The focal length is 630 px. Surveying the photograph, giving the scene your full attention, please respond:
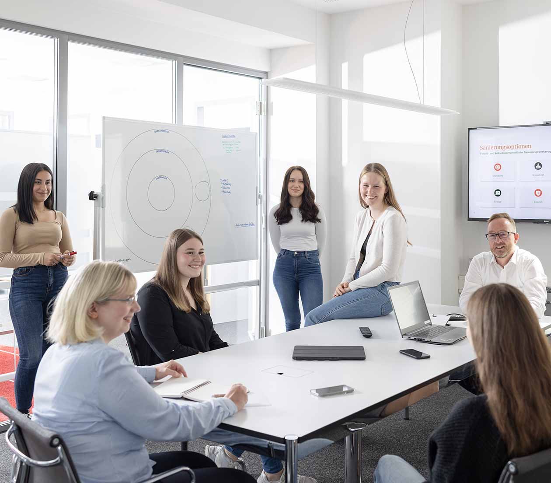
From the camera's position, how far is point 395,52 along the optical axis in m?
5.34

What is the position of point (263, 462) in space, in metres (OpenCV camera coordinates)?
(-0.05, 0.96, 2.71)

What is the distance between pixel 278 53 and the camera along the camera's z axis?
5.76 metres

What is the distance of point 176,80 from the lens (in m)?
5.06

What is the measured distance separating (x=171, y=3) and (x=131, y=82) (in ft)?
2.32

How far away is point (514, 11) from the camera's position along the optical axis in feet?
16.7

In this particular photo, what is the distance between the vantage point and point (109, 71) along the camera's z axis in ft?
15.0

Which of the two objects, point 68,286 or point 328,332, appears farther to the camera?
point 328,332

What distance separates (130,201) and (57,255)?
0.83 metres

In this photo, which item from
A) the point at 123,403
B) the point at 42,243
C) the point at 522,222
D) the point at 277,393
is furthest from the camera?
the point at 522,222

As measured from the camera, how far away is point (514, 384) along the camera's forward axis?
1.49 meters

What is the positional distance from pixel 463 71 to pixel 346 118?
3.57ft

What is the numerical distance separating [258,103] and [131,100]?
1389 millimetres

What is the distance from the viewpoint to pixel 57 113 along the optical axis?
4184 millimetres

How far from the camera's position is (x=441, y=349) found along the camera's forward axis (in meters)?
2.79

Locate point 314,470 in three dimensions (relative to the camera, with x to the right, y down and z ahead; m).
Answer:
(0.19, 1.14, 3.10)

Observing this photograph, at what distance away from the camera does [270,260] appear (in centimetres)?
588

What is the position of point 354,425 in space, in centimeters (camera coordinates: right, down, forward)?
(24, 57, 193)

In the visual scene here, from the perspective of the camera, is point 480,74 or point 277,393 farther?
point 480,74

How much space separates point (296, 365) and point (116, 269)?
3.18 feet

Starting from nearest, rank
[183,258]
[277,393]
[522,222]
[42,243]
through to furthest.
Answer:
[277,393] < [183,258] < [42,243] < [522,222]

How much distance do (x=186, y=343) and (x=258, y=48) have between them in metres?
3.64

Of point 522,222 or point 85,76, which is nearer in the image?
point 85,76
